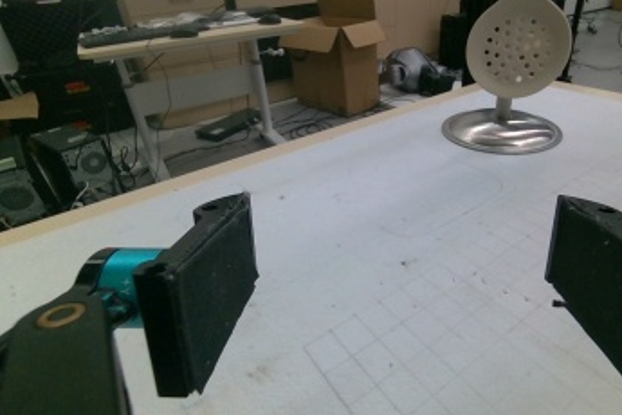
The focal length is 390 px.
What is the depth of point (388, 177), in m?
0.420
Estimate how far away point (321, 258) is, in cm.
31.1
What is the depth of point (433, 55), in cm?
323.9
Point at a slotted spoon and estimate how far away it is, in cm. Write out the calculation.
Position in the image: (520, 36)
Edge pixels: (467, 62), (560, 72)
Size in the image = √((560 − 467)² + (72 − 62)²) = 94 px
Actual size ≈ 10.4 cm
Distance = focal length × actual size ÷ size in the image = 390 × 10.4 ÷ 94 = 43.1 cm
